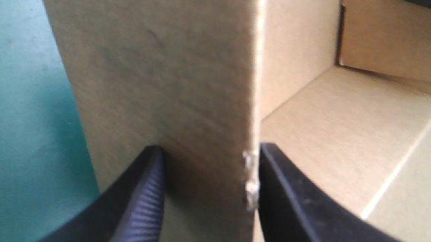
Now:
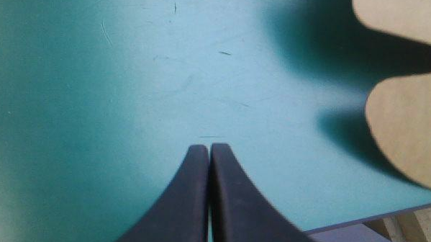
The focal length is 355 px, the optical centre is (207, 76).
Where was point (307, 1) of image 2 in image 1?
out of view
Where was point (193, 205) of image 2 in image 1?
on the gripper
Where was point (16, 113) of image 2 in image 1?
out of view
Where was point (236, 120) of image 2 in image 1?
out of view
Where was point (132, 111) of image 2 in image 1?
out of view
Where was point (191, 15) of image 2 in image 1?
out of view
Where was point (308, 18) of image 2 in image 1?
out of view
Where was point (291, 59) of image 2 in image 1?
out of view
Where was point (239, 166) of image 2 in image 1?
on the gripper
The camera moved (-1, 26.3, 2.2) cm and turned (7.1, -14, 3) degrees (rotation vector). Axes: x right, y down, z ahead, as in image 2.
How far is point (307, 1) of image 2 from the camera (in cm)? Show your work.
In image 1: out of view, so can't triangulate
Depth ≈ 26.3 cm
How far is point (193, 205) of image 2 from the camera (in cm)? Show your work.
In image 1: it moves with the camera, so can't triangulate
Depth ≈ 8.0 cm
